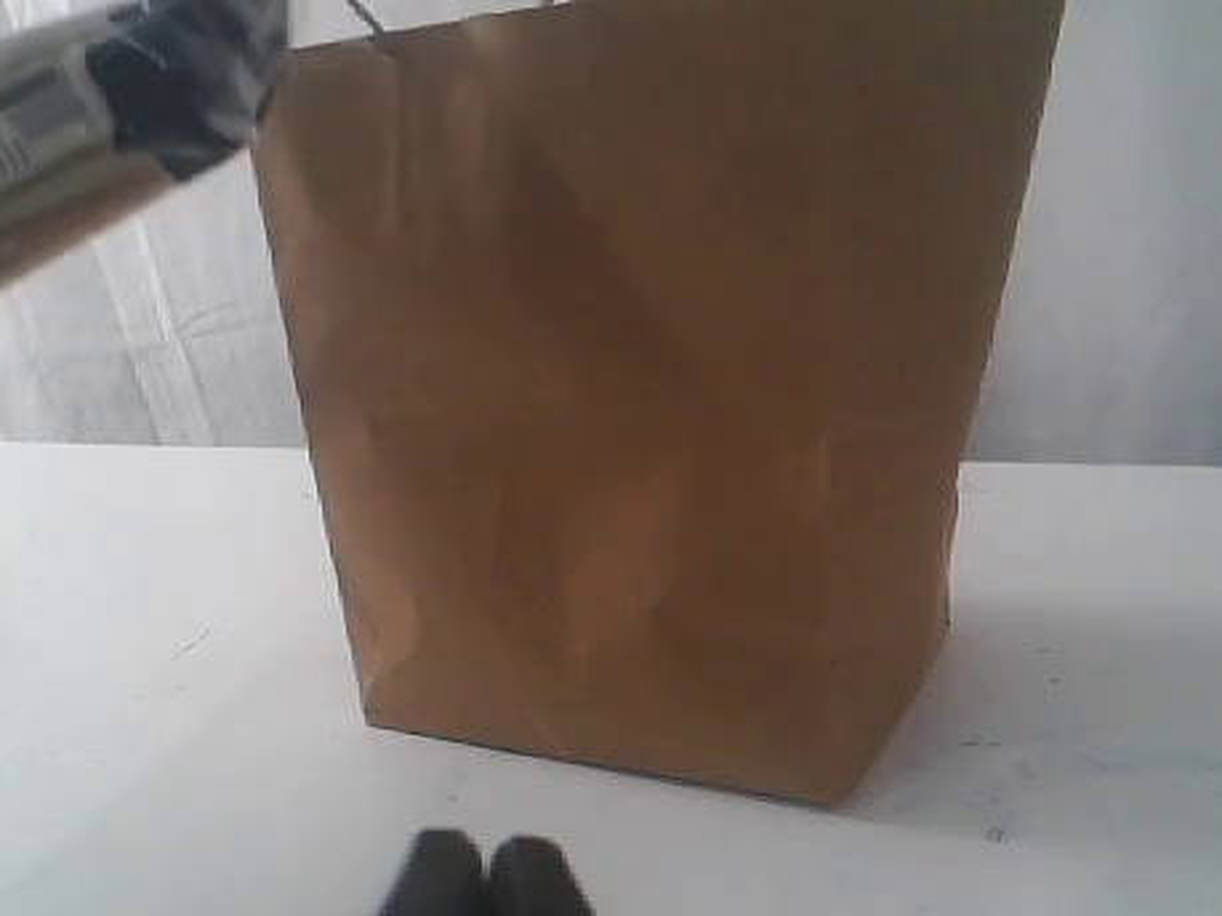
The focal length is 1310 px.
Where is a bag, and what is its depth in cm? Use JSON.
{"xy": [664, 371], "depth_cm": 42.7}
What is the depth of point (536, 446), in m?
0.465
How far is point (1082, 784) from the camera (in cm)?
45.8
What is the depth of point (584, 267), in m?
0.426
